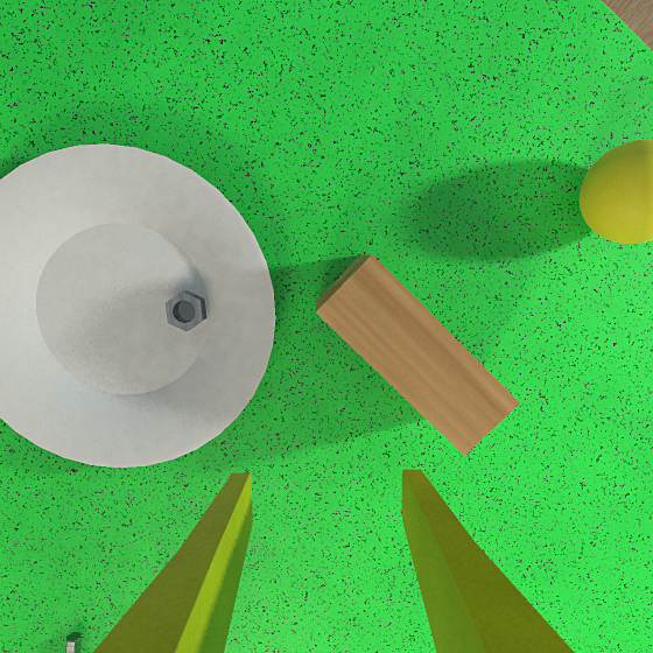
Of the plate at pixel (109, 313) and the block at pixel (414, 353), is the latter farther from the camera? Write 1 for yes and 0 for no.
0
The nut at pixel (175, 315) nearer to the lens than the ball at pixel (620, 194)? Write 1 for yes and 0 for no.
0
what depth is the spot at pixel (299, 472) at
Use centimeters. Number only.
24.1
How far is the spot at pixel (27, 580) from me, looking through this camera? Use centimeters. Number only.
24.8
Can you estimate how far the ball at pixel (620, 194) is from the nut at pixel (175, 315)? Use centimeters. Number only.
19.5
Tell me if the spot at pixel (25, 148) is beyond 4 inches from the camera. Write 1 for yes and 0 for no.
1
